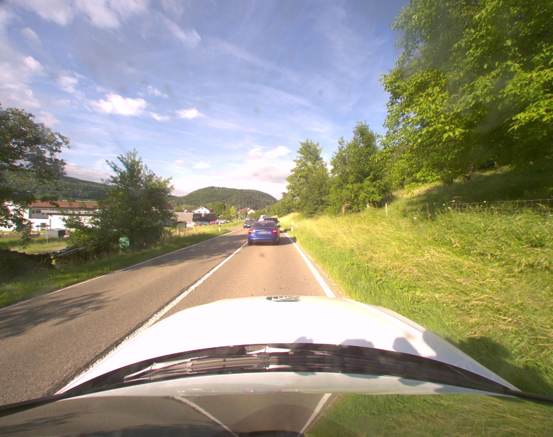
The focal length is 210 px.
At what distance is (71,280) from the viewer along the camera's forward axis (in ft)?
17.3

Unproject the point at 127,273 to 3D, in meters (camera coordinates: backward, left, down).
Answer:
(-5.93, 4.38, 1.59)

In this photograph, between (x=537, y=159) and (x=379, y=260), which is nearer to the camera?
(x=379, y=260)

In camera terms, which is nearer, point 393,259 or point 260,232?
point 393,259

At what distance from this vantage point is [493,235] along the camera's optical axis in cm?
542

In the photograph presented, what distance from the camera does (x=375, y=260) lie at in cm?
614

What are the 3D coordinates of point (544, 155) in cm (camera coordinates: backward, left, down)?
(-782, -1000, -232)

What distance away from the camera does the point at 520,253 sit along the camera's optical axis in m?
3.92

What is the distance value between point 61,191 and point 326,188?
24.7m

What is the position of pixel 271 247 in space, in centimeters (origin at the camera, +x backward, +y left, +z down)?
(-1077, 45, 154)

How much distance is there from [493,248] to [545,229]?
94cm

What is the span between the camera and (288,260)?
741cm

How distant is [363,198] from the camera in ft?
52.7

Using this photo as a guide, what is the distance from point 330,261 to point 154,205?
10947mm

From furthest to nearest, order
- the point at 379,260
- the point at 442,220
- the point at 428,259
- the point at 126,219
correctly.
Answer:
the point at 126,219, the point at 442,220, the point at 379,260, the point at 428,259

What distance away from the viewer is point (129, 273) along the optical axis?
19.5 ft

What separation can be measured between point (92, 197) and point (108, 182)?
149 cm

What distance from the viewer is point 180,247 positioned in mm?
10896

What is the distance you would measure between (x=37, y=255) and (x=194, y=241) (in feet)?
22.5

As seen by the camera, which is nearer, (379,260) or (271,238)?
(379,260)

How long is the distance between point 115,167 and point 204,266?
27.9 ft

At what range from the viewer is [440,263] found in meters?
4.75

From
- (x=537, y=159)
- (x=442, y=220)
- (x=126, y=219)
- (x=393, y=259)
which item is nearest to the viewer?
(x=393, y=259)
